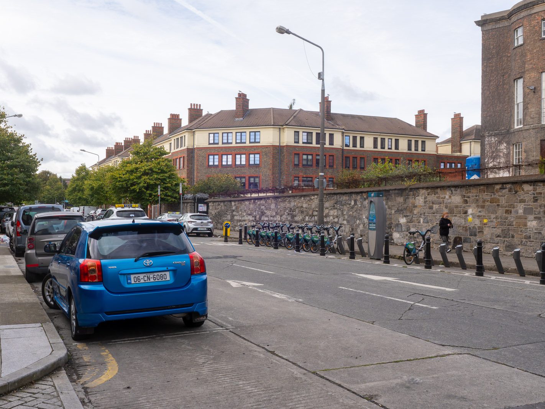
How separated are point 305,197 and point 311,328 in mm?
26214

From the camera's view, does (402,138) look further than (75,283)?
Yes

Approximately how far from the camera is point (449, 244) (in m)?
21.0

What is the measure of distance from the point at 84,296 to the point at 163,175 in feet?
187

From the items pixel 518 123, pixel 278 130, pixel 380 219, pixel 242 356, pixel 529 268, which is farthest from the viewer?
pixel 278 130

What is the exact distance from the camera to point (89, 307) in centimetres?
618

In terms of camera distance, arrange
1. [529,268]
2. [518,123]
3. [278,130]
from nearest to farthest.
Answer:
1. [529,268]
2. [518,123]
3. [278,130]

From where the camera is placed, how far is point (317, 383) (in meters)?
4.78

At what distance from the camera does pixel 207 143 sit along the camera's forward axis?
71312mm

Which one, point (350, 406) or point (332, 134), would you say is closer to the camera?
point (350, 406)

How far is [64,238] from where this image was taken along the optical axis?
311 inches

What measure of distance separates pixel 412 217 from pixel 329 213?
696cm

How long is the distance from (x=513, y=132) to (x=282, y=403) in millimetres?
27731

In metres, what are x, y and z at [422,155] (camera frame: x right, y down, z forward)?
(22.16, -7.28, 77.31)

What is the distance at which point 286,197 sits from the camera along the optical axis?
3550 centimetres

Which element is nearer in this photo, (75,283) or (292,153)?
(75,283)

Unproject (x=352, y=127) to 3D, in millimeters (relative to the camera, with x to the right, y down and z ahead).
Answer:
(11406, -10998, 74562)

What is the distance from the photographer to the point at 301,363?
5.39m

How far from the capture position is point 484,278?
13320 millimetres

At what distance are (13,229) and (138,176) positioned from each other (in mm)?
42539

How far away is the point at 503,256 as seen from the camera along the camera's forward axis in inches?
737

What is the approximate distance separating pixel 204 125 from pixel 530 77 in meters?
50.4

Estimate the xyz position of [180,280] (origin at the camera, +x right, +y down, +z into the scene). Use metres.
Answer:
(-1.17, 0.96, 6.66)
